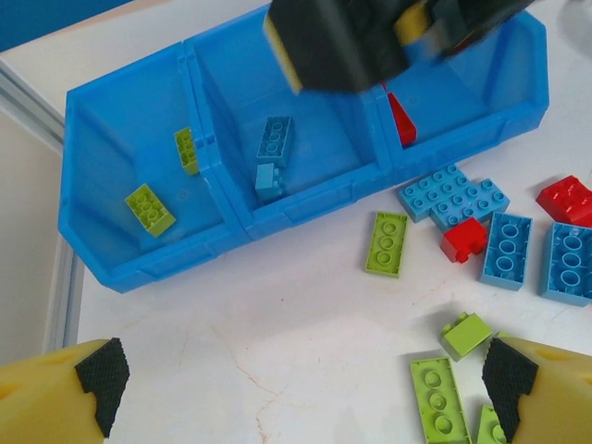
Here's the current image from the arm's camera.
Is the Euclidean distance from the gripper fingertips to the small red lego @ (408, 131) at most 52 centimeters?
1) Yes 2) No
1
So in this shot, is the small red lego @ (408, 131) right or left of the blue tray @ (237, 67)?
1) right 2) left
1
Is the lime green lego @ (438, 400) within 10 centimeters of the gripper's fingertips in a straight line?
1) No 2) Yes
1
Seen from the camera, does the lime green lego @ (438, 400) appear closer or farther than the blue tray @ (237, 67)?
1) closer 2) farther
1
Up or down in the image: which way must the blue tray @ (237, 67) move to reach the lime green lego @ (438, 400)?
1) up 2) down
2
